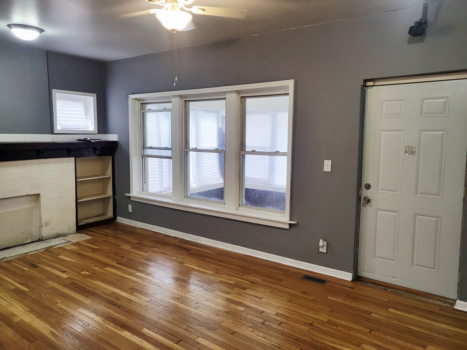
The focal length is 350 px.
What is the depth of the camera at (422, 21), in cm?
309.1
